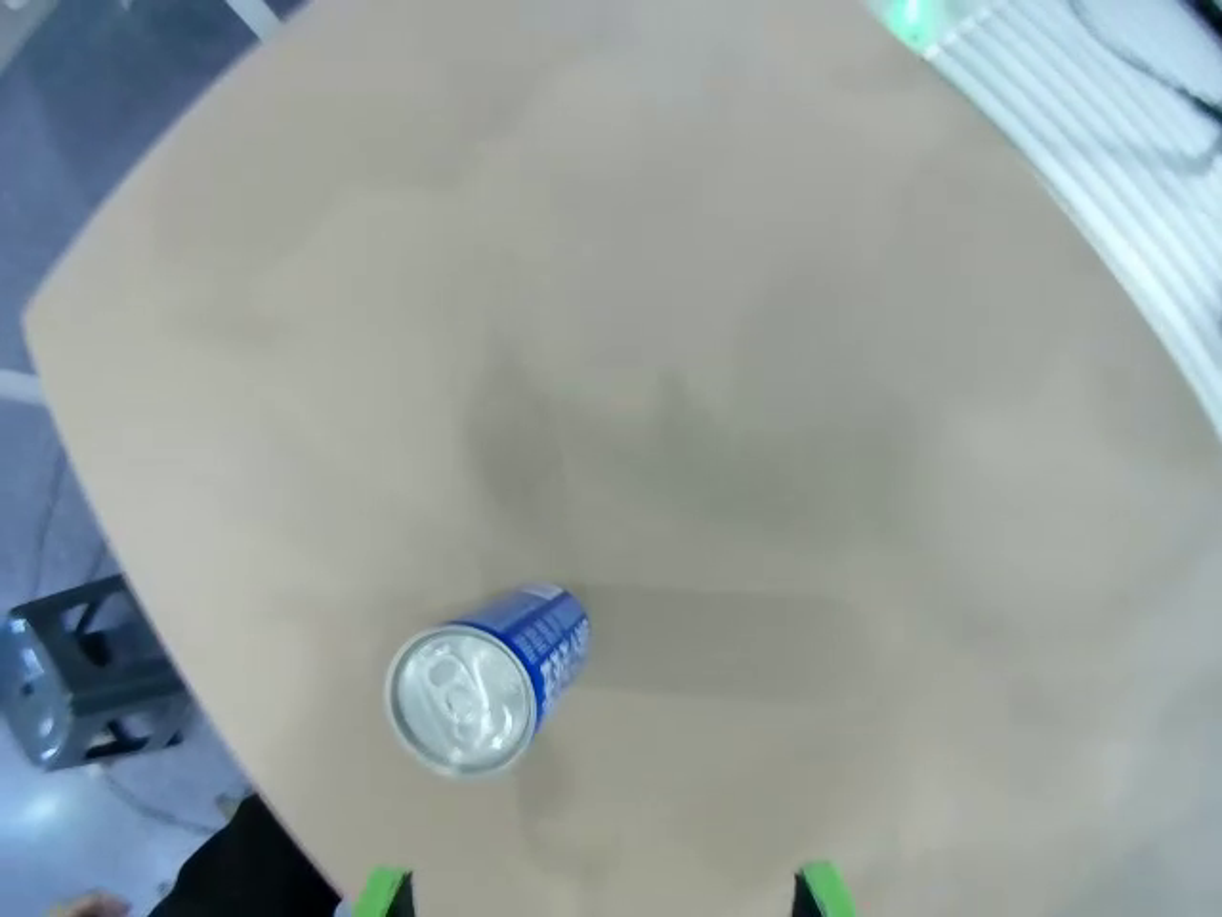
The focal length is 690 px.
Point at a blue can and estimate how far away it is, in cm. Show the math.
Pixel: (478, 682)
Opposite edges: (465, 617), (526, 747)
Apparent size = √((526 − 465)² + (747 − 617)²) = 144 px
Physical size ≈ 4.5 cm
Distance = focal length × physical size ÷ apparent size = 690 × 4.5 ÷ 144 = 21.6 cm
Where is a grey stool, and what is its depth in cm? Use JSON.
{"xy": [90, 688], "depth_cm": 106.6}
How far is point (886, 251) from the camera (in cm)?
30.1
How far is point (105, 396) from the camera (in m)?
0.366
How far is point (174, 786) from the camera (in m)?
1.397
